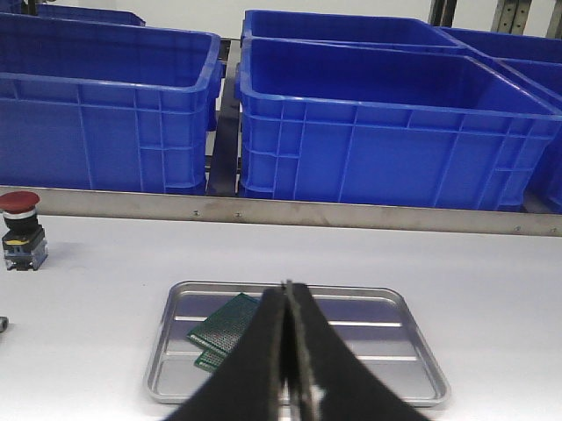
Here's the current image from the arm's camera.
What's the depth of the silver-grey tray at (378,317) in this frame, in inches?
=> 17.0 inches
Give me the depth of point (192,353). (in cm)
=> 36.6 centimeters
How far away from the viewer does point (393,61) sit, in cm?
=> 83.1 centimeters
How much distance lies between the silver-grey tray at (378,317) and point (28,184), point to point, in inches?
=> 18.4 inches
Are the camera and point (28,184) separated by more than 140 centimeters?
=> no
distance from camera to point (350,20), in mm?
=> 1101 millimeters
